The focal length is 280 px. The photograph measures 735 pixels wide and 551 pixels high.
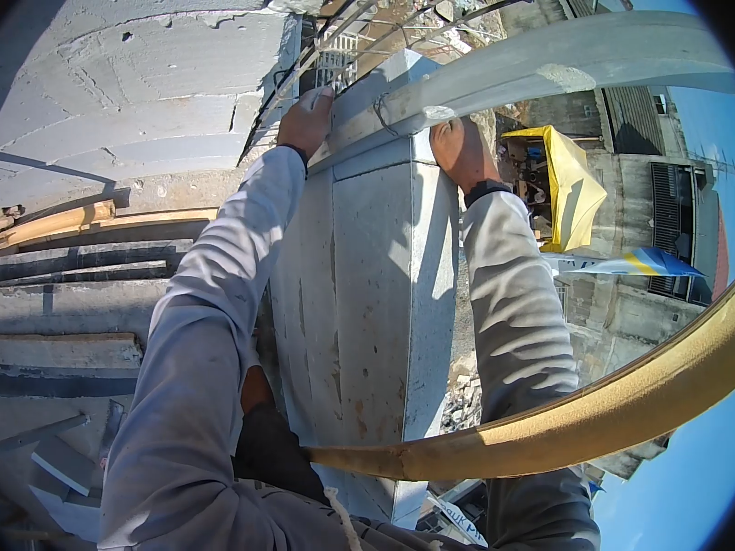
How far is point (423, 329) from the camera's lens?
0.32m

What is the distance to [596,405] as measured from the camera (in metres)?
0.10

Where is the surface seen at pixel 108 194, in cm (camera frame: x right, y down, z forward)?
(-90.7, -29.7, 64.9)

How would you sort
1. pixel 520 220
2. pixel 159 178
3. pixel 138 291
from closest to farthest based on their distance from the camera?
1. pixel 520 220
2. pixel 138 291
3. pixel 159 178

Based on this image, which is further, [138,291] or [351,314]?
[138,291]

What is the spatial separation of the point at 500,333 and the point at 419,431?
0.677 feet

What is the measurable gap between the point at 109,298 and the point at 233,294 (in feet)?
2.12

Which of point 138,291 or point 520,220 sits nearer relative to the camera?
point 520,220

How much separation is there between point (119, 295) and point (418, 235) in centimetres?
76.9

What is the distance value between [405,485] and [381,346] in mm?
262

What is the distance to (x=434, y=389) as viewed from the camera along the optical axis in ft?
1.16

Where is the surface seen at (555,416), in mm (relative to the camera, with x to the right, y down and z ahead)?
(109, 80, 121)

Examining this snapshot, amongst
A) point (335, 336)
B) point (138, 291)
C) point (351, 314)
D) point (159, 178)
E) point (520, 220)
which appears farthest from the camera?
point (159, 178)

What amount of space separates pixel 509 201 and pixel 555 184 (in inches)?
302.44

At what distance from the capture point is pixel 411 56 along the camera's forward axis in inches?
10.01

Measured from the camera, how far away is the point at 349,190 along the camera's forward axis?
396 millimetres

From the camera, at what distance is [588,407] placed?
0.341ft

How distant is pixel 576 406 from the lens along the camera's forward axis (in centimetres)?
10.9

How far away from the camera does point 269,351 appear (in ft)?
3.45

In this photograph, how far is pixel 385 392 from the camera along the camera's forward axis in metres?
0.37

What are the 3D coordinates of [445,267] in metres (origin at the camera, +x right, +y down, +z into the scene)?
(0.091, -0.010, 0.322)

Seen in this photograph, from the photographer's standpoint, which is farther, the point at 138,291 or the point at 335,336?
the point at 138,291

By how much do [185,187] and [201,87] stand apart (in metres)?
0.66
